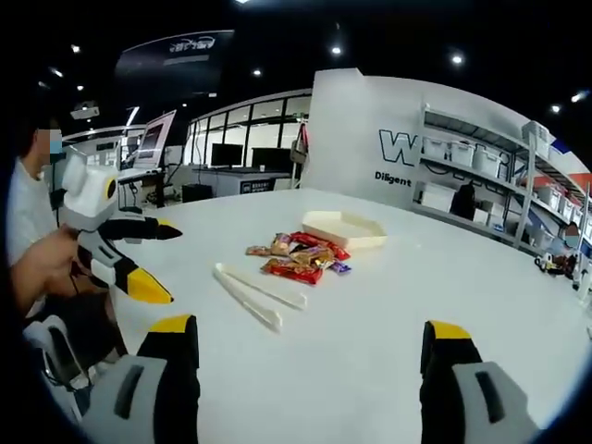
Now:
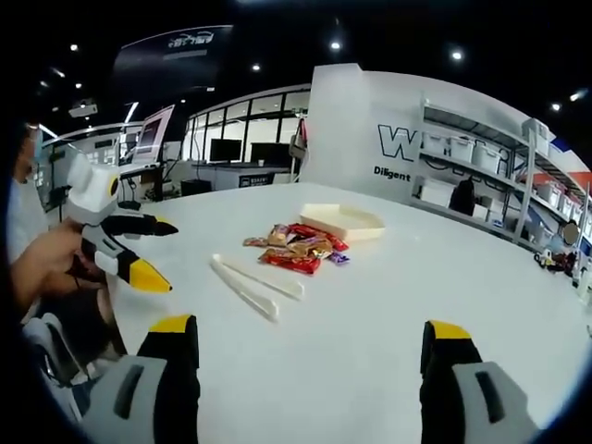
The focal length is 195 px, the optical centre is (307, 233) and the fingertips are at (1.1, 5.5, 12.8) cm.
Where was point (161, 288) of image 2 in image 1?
[162, 299]
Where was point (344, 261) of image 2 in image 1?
[346, 270]
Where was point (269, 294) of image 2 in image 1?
[273, 305]
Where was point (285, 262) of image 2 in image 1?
[288, 272]
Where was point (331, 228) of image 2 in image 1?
[333, 237]
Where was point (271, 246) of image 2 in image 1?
[274, 256]
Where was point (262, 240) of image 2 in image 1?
[264, 249]
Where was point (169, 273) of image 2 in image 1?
[170, 283]
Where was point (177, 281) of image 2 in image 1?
[178, 292]
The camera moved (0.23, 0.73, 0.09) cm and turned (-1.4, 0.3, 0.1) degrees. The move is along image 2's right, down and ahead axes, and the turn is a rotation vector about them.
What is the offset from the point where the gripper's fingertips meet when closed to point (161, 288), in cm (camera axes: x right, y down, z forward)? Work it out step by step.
Match in image 1: (162, 299)
Lens distortion: too large to triangulate
Depth by eye ≈ 14.8 cm
Right of the camera ≈ -14.5 cm
Down from the camera ≈ 5.4 cm
From the fingertips = (right, down, depth) - fingertips = (-14.5, 5.4, 14.8) - (1.1, 5.5, 12.8) = (-15.6, -0.1, 2.0) cm
Is that point where the fingertips would close? no
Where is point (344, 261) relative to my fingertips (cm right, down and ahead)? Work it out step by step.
Match in image 1: (346, 270)
Lens distortion: small
With the camera's turn undone = (346, 270) rotated by (1.4, -0.3, -0.1) degrees = (345, 265)
Parallax in y = 265 - 261 = 4 px, too small to triangulate
Depth by eye ≈ 30.0 cm
Right of the camera = (x - centre x) · depth / focal length = (344 - 307) · 30.0 / 195 = 5.7 cm
Down from the camera = (y - centre y) · depth / focal length = (261 - 233) · 30.0 / 195 = 4.3 cm
From the fingertips = (right, down, depth) - fingertips = (5.7, 4.3, 30.0) - (1.1, 5.5, 12.8) = (4.6, -1.2, 17.2) cm
Is that point where the fingertips would close? no
